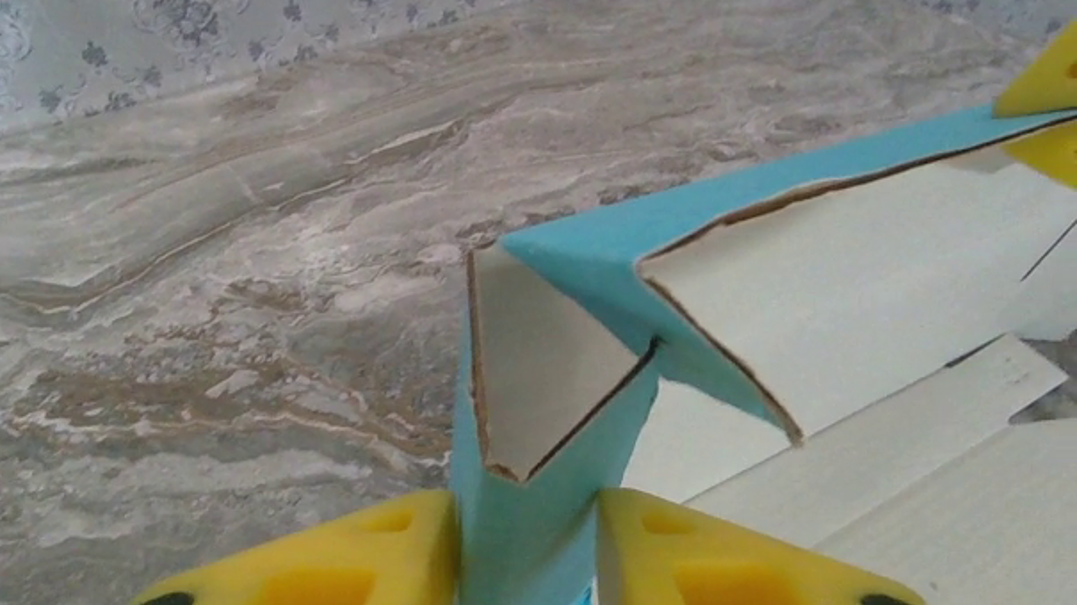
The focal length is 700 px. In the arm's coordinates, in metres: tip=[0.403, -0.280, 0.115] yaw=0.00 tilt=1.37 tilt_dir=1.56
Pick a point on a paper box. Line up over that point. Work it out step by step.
Paper box: at (583, 282)
Going straight down, the gripper lands at: (525, 527)
Error right in the image ≈ 0.003 m
Error up in the image ≈ 0.004 m
Image right, in the arm's axes = (cos(yaw), sin(yaw)) = (cos(0.00), sin(0.00)) = (1.000, 0.000)
Image up, in the arm's axes = (-sin(yaw), cos(yaw)) = (0.000, 1.000)
Move = error right · image right + error up · image up = 0.003 · (1.000, 0.000) + 0.004 · (0.000, 1.000) = (0.003, 0.004) m
Target = tip + move = (0.403, -0.280) + (0.003, 0.004) = (0.406, -0.276) m
Distance to move = √(0.003² + 0.004²) = 0.005 m
Lined up to begin with (within 0.02 m)? 0.005 < 0.02, so yes
